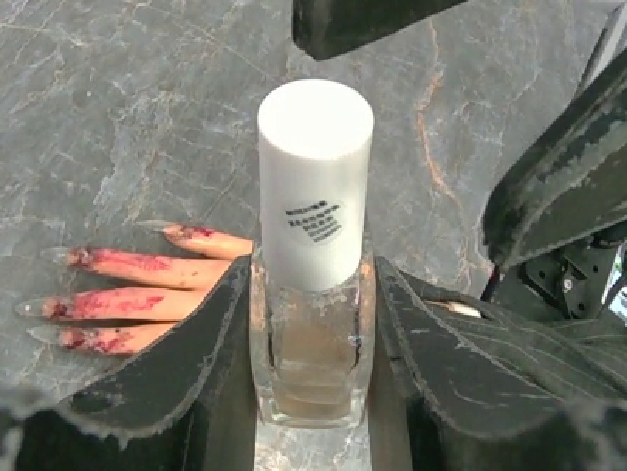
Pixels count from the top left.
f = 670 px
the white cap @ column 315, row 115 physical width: 14 mm
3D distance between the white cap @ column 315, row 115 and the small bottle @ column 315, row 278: 27 mm
